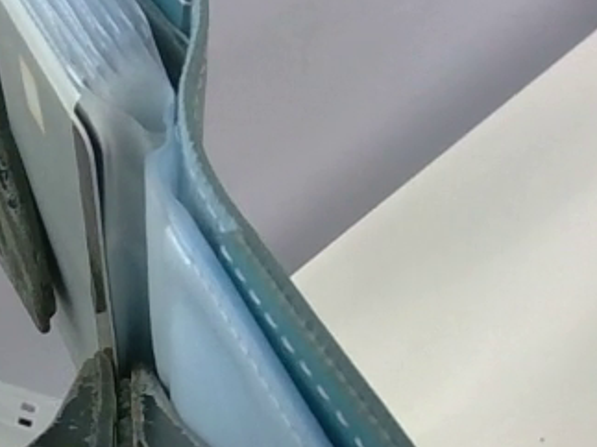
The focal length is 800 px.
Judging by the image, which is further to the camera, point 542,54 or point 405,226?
point 542,54

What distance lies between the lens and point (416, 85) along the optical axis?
0.749 metres

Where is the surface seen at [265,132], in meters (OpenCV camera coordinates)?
(-0.032, -0.080, 0.727)

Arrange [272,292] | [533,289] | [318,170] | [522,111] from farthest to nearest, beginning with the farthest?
[318,170] > [522,111] > [533,289] > [272,292]

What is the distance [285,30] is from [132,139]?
1.939 ft

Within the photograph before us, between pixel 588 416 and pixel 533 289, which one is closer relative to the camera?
pixel 588 416

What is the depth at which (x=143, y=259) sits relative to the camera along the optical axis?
127 millimetres

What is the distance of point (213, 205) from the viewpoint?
116 millimetres

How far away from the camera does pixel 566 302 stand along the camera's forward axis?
55.0cm

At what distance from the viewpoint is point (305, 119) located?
732mm

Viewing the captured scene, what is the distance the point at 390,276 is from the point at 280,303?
1.844 ft

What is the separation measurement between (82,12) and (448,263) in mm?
535

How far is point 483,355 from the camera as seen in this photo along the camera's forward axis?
0.557 m

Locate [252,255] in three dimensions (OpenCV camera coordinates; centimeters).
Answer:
(-0.7, 0.5, 11.2)

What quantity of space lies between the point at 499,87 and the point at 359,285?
23.2cm

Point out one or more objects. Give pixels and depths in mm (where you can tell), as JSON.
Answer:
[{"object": "teal cover", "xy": [272, 327], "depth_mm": 107}, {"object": "grey credit card", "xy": [95, 235]}]

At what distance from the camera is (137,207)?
12.4 centimetres

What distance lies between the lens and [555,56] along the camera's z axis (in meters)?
0.776
